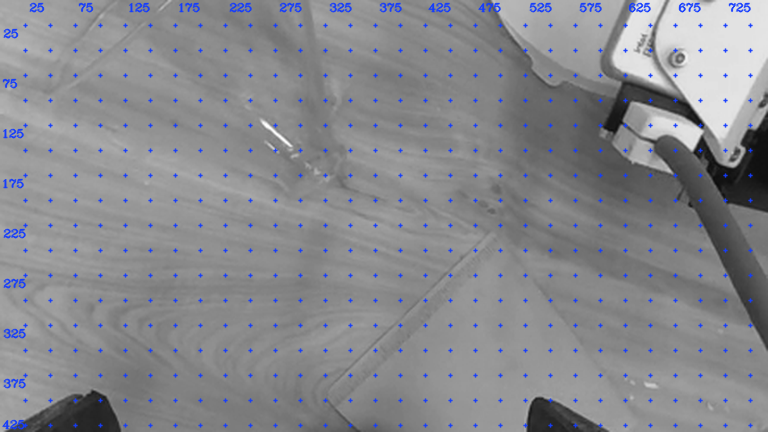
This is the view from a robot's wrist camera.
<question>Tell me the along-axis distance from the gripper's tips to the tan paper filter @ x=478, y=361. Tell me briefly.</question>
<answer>Roughly 4.8 inches.</answer>
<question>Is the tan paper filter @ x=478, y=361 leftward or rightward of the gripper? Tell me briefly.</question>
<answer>Right!</answer>
